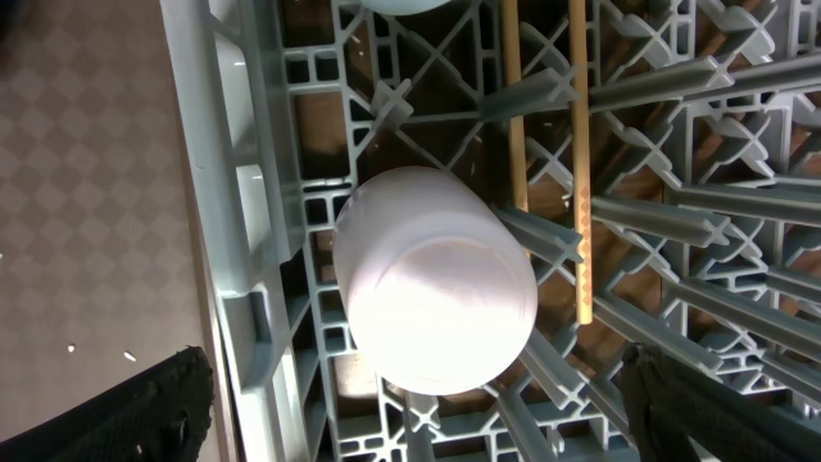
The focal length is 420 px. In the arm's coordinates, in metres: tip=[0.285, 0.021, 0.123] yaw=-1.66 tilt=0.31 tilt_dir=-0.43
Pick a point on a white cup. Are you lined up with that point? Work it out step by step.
White cup: at (434, 271)
Where the gripper would land: (397, 339)
Gap right in the image ≈ 0.010 m
Gap up in the image ≈ 0.020 m
Image right, in the arm's axes = (cos(yaw), sin(yaw)) = (cos(-1.66), sin(-1.66)) = (-0.089, -0.996)
Image up, in the arm's axes = (-sin(yaw), cos(yaw)) = (0.996, -0.089)
Move = gap right × image right + gap up × image up = 0.010 × (-0.089, -0.996) + 0.020 × (0.996, -0.089) = (0.019, -0.012) m
Target = tip + move = (0.285, 0.021) + (0.019, -0.012) = (0.304, 0.009) m
Length of the move = √(0.019² + (-0.012)²) = 0.022 m
Lined up (within 0.02 m)? 0.022 ≥ 0.02, so no
